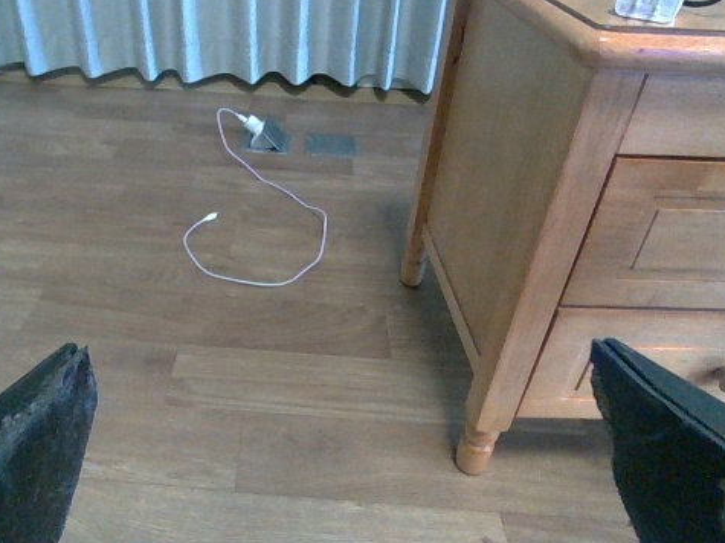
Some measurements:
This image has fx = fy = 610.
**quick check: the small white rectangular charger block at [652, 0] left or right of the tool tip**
Right.

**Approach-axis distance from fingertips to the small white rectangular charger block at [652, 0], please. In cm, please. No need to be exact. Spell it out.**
Thirty-six centimetres.

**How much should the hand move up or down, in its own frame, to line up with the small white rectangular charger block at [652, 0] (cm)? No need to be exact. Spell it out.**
Up one centimetre.

